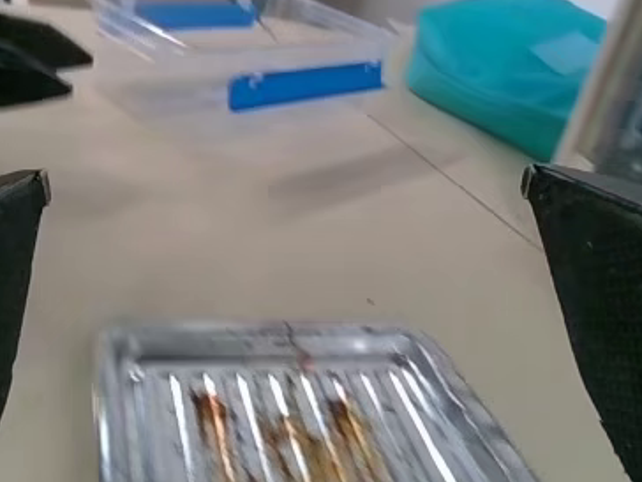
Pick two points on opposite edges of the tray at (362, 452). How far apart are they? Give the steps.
True size ≈ 14.0 cm
Endpoints: (101, 452), (515, 452)
Size in the image = 515 - 101 = 414 px
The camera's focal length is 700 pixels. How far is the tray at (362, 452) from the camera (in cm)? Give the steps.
Distance = focal length * true size / size in the image = 700 * 14.0 / 414 = 23.7 cm
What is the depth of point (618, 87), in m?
0.372
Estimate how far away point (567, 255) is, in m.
0.091
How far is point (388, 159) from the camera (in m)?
0.489
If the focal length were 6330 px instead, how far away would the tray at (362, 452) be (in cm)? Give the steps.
Distance = focal length * true size / size in the image = 6330 * 14.0 / 414 = 214.1 cm
